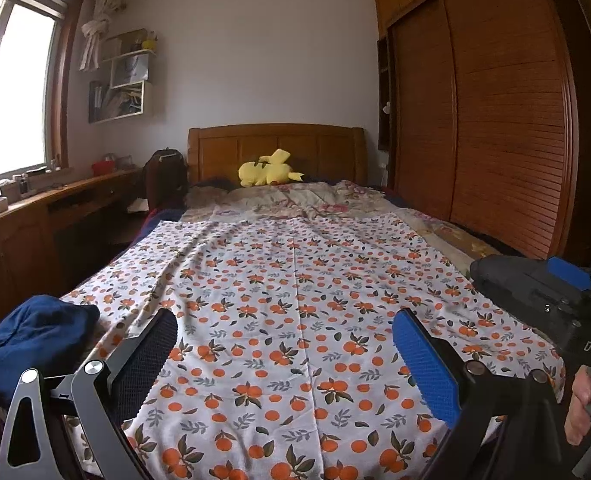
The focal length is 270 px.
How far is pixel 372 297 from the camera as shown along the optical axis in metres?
0.65

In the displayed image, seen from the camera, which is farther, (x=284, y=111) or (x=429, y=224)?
(x=284, y=111)

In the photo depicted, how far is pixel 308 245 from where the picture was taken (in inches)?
39.17

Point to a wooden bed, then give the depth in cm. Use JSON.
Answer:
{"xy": [276, 143], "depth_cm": 204.3}

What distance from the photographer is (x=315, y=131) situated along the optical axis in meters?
2.08

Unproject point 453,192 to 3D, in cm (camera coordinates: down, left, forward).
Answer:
(-24.6, -83.5, 120.6)

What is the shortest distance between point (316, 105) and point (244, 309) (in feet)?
6.54

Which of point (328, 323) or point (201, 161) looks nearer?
point (328, 323)

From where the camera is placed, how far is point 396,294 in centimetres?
65.3

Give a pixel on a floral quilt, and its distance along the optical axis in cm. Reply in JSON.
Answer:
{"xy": [295, 199], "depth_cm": 171.8}

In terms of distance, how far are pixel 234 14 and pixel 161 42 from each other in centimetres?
69.3

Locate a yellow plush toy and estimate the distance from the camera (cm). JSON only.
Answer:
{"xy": [269, 169], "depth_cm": 190.6}

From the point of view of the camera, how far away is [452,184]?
119.8cm

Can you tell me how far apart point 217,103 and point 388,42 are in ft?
4.88

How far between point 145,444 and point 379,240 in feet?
3.27

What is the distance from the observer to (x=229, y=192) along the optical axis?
1794mm

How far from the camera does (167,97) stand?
1849 mm

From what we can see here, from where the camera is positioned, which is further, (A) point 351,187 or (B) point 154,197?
(A) point 351,187

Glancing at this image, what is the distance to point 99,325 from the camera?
1.545 feet

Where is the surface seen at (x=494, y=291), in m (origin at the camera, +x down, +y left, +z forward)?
(0.135, -0.518, 0.536)

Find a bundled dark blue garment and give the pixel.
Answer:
(35, 341)
